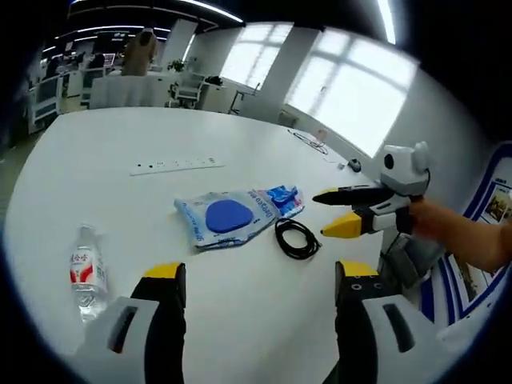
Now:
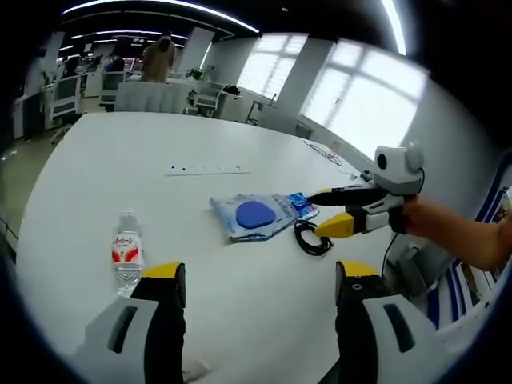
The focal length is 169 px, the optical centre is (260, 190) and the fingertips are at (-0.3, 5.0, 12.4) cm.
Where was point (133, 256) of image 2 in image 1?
[88, 276]
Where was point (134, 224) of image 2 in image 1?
[94, 235]
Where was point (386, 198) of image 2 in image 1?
[392, 199]
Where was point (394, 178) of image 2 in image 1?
[401, 178]
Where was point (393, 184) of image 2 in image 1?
[400, 184]
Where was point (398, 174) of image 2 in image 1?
[404, 175]
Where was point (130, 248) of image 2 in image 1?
[85, 266]
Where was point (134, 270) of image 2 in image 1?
[88, 291]
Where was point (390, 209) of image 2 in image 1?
[397, 209]
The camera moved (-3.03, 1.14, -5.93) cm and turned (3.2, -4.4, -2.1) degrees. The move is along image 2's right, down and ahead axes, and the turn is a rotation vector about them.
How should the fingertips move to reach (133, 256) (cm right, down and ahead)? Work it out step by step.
In image 1: (88, 276)
Lens distortion: too large to triangulate
Depth ~ 16.4 cm
Right of the camera ~ -16.9 cm
Down from the camera ~ 8.9 cm
From the fingertips = (right, down, depth) - fingertips = (-16.9, 8.9, 16.4) - (-0.3, 5.0, 12.4) = (-16.6, 3.9, 4.0) cm
Would the fingertips close on that exact spot? no
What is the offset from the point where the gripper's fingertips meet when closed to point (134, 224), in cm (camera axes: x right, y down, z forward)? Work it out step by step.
In image 1: (94, 235)
Lens distortion: too large to triangulate
Depth ~ 21.8 cm
Right of the camera ~ -20.8 cm
Down from the camera ~ 5.7 cm
From the fingertips = (right, down, depth) - fingertips = (-20.8, 5.7, 21.8) - (-0.3, 5.0, 12.4) = (-20.5, 0.7, 9.4) cm
Would the fingertips close on that exact spot? no
